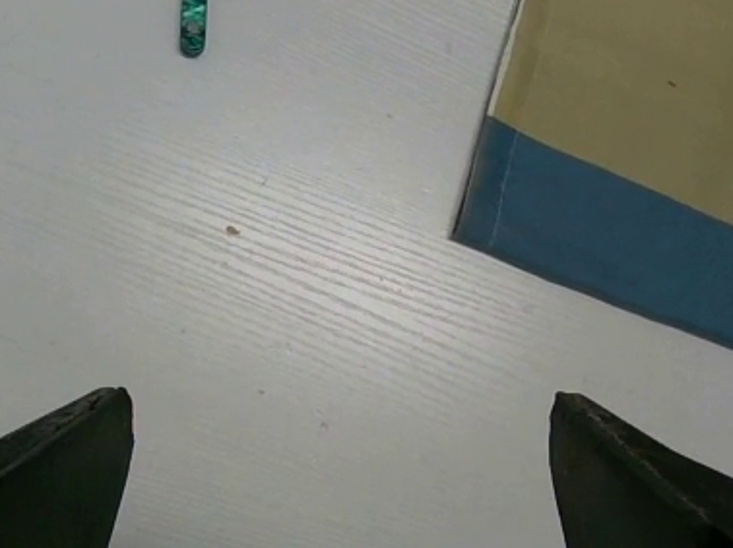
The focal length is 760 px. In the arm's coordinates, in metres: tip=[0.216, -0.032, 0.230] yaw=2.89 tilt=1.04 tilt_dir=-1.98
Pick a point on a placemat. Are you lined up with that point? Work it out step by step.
Placemat: at (635, 181)
Going straight down, the gripper lands at: (236, 419)
Error right in the picture ≈ 0.212 m
Error up in the picture ≈ 0.131 m
Picture right, in the arm's axes = (cos(yaw), sin(yaw)) = (cos(2.89), sin(2.89)) = (-0.969, 0.249)
Picture up, in the arm's axes = (-sin(yaw), cos(yaw)) = (-0.249, -0.969)
Move = error right × picture right + error up × picture up = 0.212 × (-0.969, 0.249) + 0.131 × (-0.249, -0.969) = (-0.238, -0.074) m
Goal = tip + move = (0.216, -0.032) + (-0.238, -0.074) = (-0.022, -0.106) m
Length of the move = √((-0.238)² + (-0.074)²) = 0.249 m
Lined up (within 0.02 m)? 0.249 ≥ 0.02, so no
